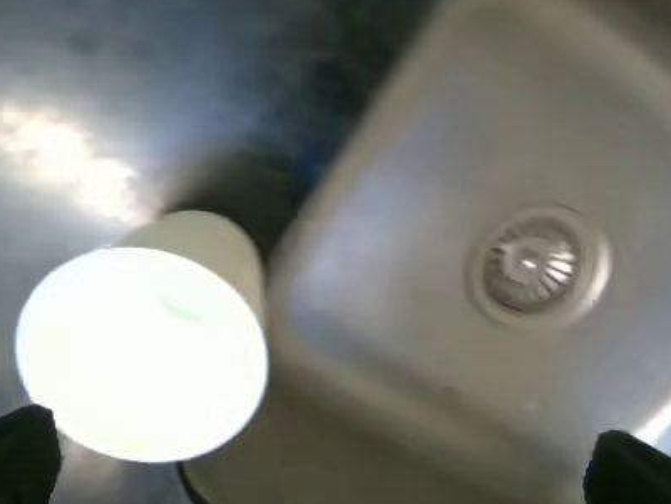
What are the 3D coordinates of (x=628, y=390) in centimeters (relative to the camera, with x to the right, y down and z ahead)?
(25.7, 12.2, 48.3)

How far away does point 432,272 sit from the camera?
0.447m

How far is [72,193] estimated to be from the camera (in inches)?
9.29

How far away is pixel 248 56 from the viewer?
0.222m

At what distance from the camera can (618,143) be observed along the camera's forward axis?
419 millimetres

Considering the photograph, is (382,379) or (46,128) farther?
(382,379)

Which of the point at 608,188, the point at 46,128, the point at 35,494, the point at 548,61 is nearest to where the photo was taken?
the point at 35,494

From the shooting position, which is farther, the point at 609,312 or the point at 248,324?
the point at 609,312

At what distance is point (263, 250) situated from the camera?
25.0 centimetres

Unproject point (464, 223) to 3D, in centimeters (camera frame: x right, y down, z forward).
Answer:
(10.1, -2.2, 43.5)

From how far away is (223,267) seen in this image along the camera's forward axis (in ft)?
0.606

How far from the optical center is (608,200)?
43.4 centimetres

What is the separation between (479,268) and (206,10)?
30.7 cm

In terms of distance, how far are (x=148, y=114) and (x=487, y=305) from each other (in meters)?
0.325

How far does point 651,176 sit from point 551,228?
8.4 cm

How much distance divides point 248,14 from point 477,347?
0.345m

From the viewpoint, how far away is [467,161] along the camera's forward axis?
41.8 centimetres

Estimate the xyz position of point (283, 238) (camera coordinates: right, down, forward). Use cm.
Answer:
(-2.4, -0.6, 25.2)

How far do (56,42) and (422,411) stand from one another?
392 millimetres

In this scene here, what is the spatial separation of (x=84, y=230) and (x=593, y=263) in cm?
38.4

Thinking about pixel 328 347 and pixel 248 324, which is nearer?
pixel 248 324

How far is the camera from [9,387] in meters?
0.264

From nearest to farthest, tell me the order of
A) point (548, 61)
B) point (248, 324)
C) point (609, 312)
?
1. point (248, 324)
2. point (548, 61)
3. point (609, 312)
